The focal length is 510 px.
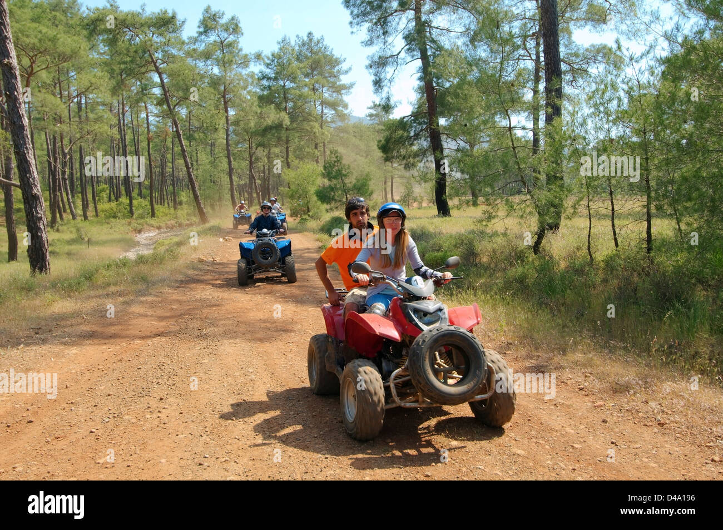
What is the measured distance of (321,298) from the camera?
10.4m

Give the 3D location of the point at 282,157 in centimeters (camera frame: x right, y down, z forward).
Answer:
(-880, -1207, 5656)

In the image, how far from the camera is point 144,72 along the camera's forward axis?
29.4 metres

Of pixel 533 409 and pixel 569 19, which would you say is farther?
pixel 569 19

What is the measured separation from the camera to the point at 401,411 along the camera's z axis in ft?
15.2

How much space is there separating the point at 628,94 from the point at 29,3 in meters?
28.8

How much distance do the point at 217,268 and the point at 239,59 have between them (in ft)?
87.9

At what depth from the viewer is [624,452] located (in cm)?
393

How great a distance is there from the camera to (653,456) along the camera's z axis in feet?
12.7

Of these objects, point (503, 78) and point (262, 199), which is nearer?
point (503, 78)

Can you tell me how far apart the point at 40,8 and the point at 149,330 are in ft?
92.5

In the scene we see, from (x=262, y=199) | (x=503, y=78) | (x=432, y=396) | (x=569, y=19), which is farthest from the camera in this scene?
(x=262, y=199)

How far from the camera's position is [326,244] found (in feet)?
63.2

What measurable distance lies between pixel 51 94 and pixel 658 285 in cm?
3132

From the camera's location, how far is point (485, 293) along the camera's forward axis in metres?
9.66

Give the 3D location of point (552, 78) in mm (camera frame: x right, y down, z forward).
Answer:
(4453, -4356, 11789)

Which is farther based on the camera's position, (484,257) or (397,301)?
(484,257)

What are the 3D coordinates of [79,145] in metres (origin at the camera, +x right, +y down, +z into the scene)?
(-24.02, -10.20, 43.12)

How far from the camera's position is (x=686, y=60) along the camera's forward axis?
7.50m

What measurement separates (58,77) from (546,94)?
29128 mm

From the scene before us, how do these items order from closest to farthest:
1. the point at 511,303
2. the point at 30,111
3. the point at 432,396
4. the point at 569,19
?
the point at 432,396 → the point at 511,303 → the point at 569,19 → the point at 30,111

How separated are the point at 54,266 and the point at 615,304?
54.1 feet

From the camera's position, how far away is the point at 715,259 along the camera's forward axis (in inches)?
289
